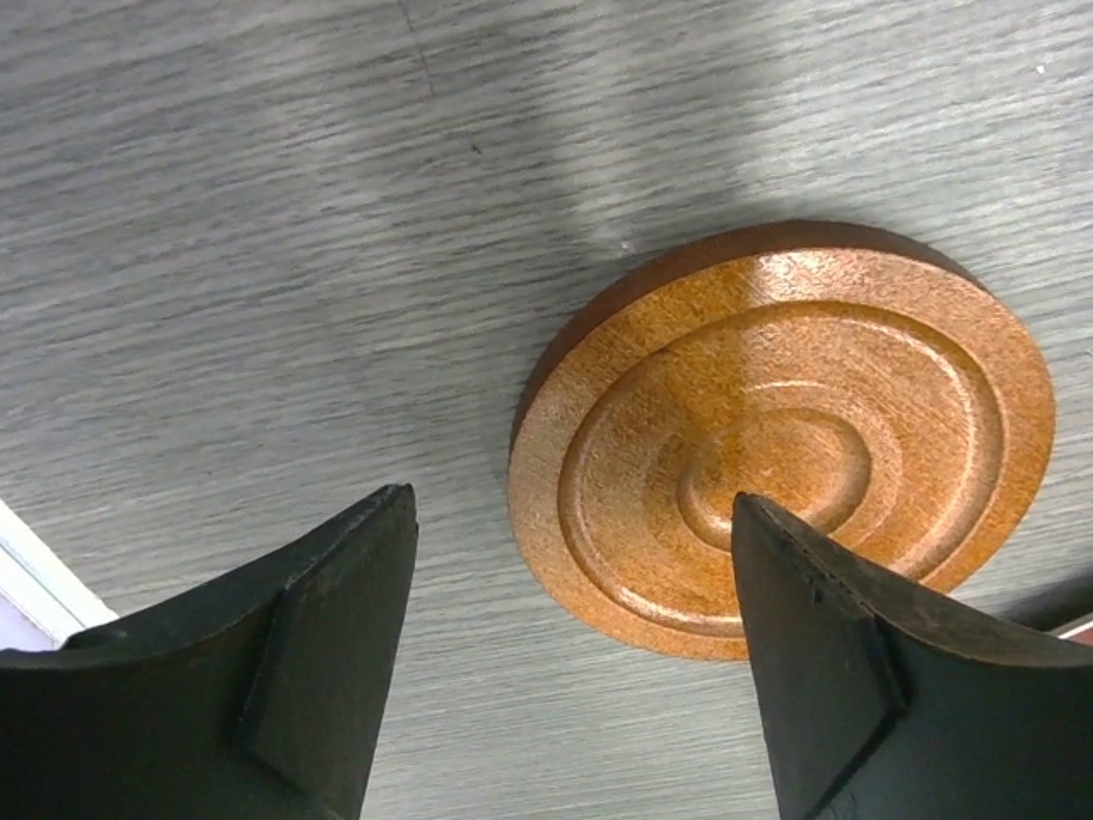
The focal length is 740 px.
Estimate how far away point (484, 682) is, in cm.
20.4
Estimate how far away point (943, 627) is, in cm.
7.8
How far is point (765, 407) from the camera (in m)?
0.143
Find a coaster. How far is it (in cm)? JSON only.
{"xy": [798, 368], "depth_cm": 13.7}
